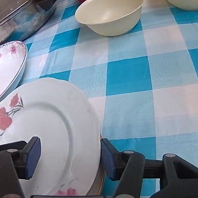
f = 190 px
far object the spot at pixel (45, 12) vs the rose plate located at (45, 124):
the spot at pixel (45, 12)
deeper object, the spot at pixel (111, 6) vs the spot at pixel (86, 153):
the spot at pixel (111, 6)
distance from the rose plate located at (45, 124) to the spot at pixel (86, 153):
5.8 centimetres
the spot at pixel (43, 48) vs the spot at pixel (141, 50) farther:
the spot at pixel (43, 48)
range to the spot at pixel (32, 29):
36.9 centimetres
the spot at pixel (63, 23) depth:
37.1 centimetres
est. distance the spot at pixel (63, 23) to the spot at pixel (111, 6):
11.5 centimetres
